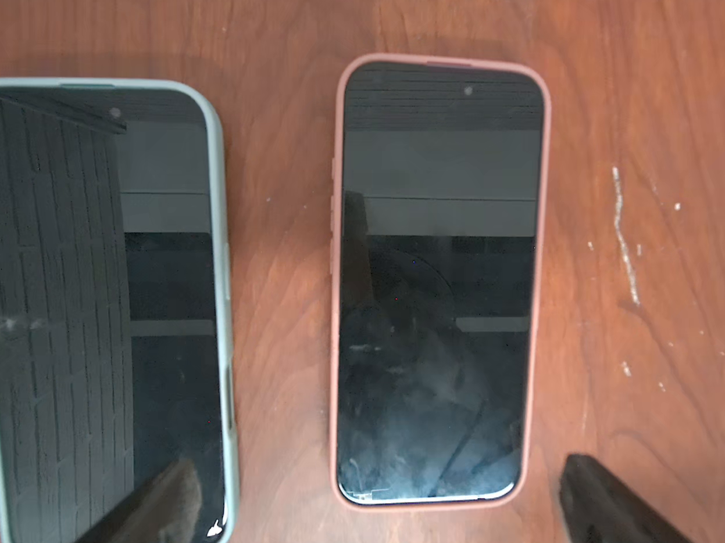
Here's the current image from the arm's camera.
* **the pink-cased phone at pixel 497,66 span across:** 0.080 meters
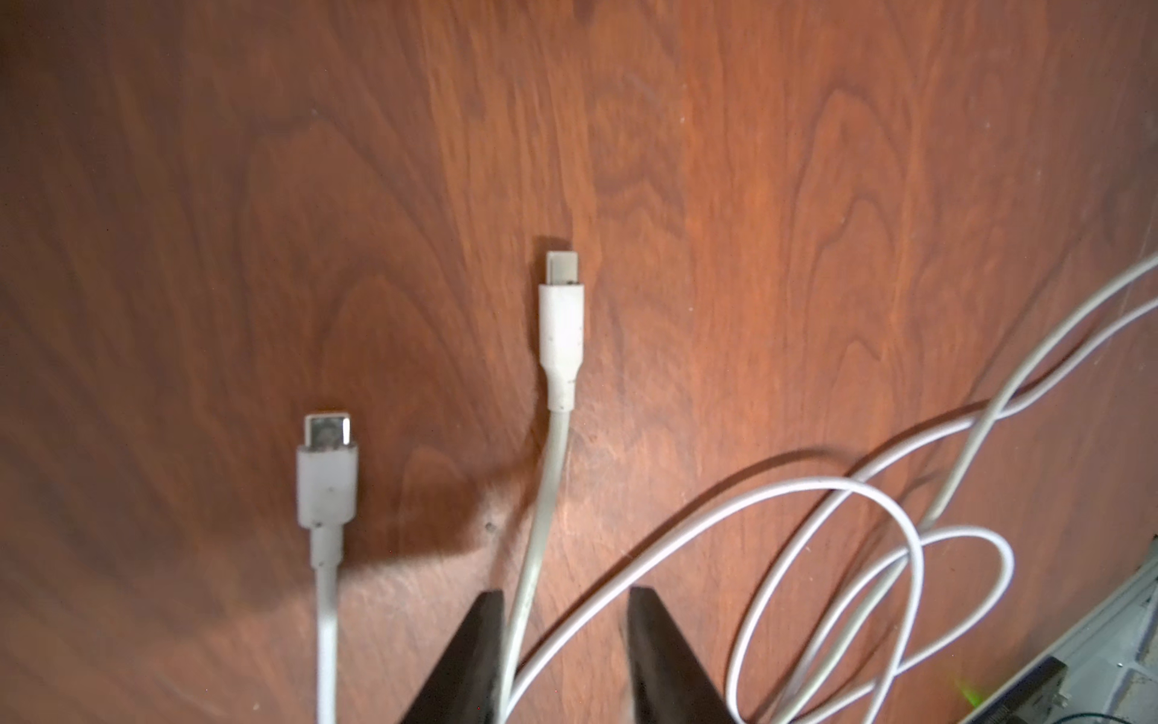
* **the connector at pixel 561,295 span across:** 0.011 meters
